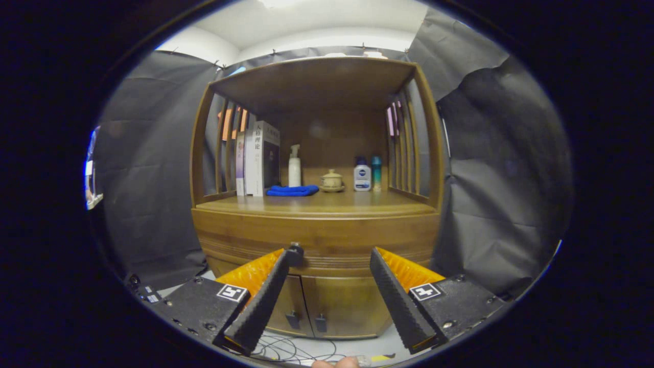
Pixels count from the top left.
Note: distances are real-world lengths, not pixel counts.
<question>I want to know how far the spot at pixel (207, 167) is from the spot at pixel (235, 277). Round it.</question>
<answer>128 cm</answer>
<question>What's the depth of the spot at pixel (469, 222) in this frame? Round it.</question>
<answer>55 cm</answer>
<question>Tell me how far into the scene the spot at pixel (245, 295) sits, measured from the camera. Round it.</question>
<answer>6 cm</answer>
<question>From the viewpoint of this shot, is the spot at pixel (402, 216) under 12 cm away? Write 1 for yes and 0 for no.</question>
<answer>0</answer>
<question>Tell me how far it is between the spot at pixel (469, 222) and the spot at pixel (402, 216). Round it.</question>
<answer>62 cm</answer>
<question>Which sits in front relative to the camera, the spot at pixel (238, 238) or the spot at pixel (235, 277)?</question>
<answer>the spot at pixel (235, 277)</answer>
<question>Let me know the depth of the spot at pixel (361, 289). Round it.</question>
<answer>27 cm</answer>
<question>How far away does the spot at pixel (207, 167) sit from the point where this was shot? Round it.</question>
<answer>98 cm</answer>
